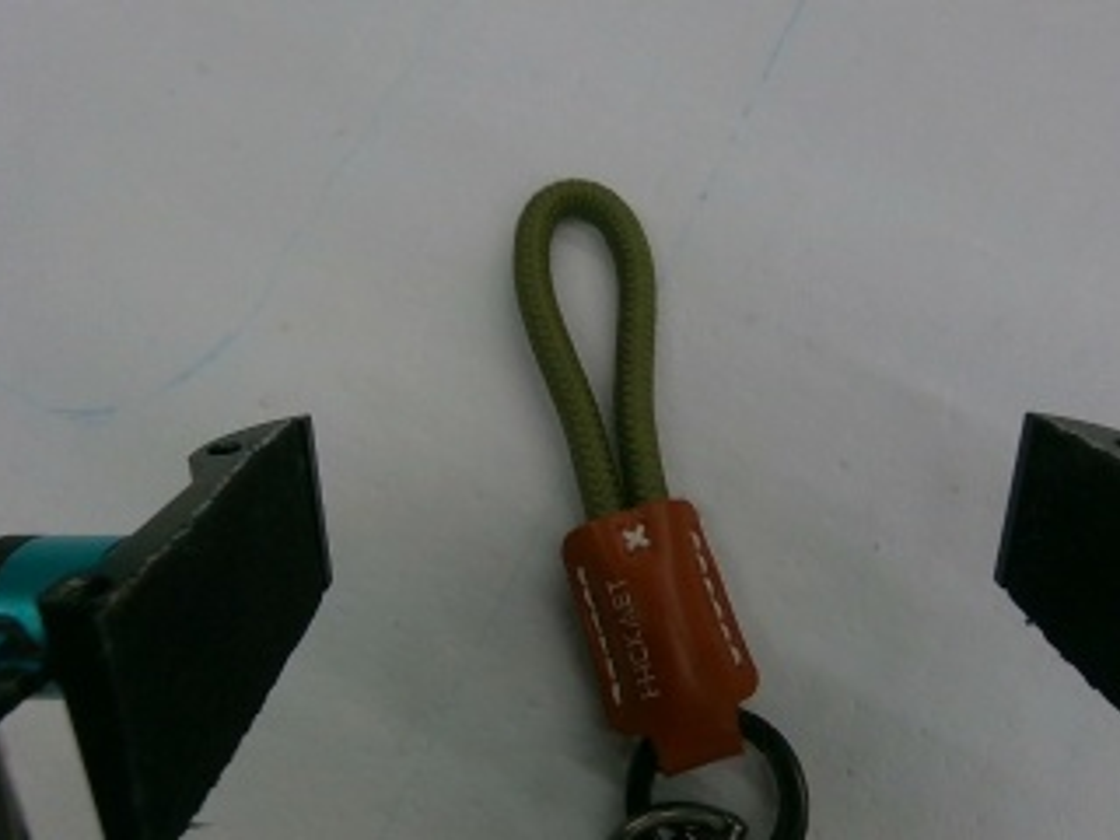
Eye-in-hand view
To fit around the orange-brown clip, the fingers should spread 2 centimeters.
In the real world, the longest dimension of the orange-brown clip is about 4 centimeters.
